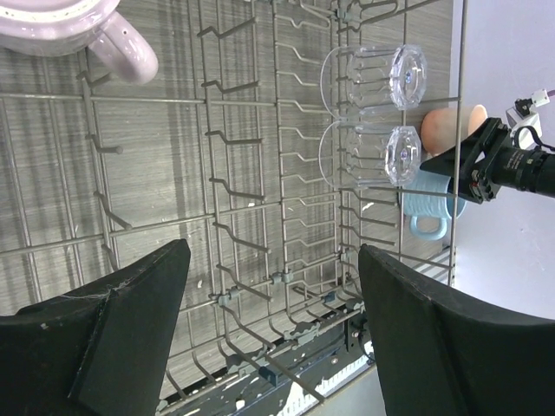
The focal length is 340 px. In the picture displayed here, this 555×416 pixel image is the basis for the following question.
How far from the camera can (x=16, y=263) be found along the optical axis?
0.873 ft

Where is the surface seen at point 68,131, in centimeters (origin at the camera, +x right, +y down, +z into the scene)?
(-17.3, -6.5, 27.8)

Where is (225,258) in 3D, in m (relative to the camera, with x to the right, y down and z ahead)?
(-0.061, 0.057, 0.393)

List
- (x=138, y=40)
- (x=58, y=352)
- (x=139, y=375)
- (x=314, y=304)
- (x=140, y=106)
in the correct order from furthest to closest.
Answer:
(x=314, y=304) → (x=140, y=106) → (x=138, y=40) → (x=139, y=375) → (x=58, y=352)

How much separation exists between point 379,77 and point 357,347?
0.44 metres

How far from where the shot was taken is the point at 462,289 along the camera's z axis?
2.687 ft

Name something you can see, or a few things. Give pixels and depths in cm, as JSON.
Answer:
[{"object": "mug", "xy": [61, 26], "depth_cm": 16.7}]

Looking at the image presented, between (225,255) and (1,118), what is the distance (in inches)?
9.33

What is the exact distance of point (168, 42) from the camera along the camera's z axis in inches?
12.63

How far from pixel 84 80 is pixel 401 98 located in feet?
0.97

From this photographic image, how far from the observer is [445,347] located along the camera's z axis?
74 mm

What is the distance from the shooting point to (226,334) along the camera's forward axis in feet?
1.26

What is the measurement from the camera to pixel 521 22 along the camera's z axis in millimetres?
625

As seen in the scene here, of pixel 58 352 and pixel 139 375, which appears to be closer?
pixel 58 352

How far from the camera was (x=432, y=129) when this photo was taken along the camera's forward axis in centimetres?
61.6

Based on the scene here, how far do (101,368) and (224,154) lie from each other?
12.42 inches

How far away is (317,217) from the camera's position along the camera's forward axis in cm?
48.5

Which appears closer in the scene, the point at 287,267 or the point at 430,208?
the point at 287,267
